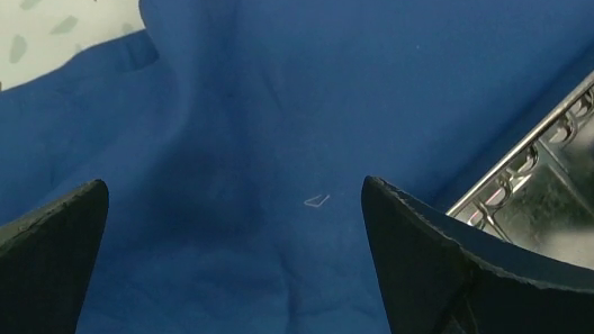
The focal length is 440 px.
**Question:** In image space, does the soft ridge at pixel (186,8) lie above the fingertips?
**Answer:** Yes

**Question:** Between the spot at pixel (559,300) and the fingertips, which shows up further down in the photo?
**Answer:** The spot at pixel (559,300)

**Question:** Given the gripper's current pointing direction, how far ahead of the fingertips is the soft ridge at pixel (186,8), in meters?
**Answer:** 0.082

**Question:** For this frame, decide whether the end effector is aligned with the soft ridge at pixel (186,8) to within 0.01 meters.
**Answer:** No

